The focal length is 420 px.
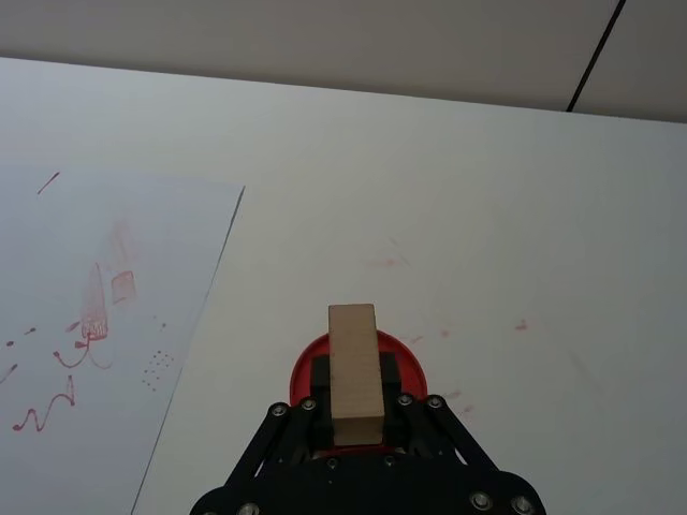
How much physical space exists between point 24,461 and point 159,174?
17.1 cm

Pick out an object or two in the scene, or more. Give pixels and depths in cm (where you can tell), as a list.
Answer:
- stamp [353, 343]
- paper [98, 323]: 22.0 cm

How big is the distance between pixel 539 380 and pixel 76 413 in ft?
0.75

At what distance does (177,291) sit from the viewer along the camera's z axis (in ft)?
0.76

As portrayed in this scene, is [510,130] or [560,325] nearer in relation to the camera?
[560,325]

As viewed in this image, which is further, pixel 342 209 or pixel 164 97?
pixel 164 97

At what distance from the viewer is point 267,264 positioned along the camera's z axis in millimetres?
244

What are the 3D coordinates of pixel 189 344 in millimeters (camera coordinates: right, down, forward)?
(-81, 45, 217)

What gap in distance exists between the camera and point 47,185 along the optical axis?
0.26 metres

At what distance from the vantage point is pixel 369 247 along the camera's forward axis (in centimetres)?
25.3

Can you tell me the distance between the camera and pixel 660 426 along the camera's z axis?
0.685 ft

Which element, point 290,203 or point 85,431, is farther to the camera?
point 290,203

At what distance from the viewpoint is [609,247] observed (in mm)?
262

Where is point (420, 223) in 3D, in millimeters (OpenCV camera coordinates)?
(46, -21, 263)

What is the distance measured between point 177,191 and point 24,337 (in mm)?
115

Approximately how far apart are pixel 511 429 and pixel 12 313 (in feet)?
0.86

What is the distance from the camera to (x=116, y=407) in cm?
19.9

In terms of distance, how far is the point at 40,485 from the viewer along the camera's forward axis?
0.589 ft
